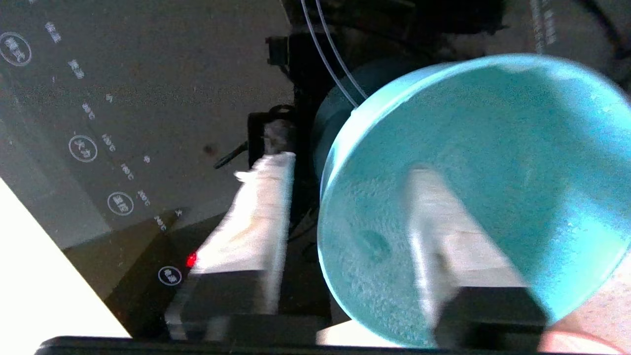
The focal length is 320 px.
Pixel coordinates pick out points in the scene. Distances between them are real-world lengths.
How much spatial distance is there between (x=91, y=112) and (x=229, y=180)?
0.070 m

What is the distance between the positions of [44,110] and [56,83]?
0.71 inches

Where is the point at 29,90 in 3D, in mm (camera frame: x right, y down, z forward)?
(-130, -41, 144)

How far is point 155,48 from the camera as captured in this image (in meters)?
0.143

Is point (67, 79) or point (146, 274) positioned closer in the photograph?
point (67, 79)

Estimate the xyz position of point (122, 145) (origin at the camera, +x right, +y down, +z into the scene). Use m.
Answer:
(-0.093, -0.017, 0.153)

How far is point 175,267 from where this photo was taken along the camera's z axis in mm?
182

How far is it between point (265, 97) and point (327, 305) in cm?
13.3

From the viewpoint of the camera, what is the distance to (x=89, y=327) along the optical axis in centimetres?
19.5

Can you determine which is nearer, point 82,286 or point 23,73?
point 23,73

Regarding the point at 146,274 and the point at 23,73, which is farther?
the point at 146,274

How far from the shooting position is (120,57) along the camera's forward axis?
0.139 metres

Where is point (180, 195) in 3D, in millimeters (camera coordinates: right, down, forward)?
(-69, 7, 164)

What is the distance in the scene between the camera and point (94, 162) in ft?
0.517

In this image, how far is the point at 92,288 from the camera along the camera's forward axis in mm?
185

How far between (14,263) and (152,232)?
8.3 cm

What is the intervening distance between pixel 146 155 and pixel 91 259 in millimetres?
73

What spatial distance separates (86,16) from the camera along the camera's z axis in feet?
0.433

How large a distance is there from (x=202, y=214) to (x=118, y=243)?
0.166ft

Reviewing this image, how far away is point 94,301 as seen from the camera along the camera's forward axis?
0.618 ft

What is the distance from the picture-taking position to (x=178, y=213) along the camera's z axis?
170 millimetres
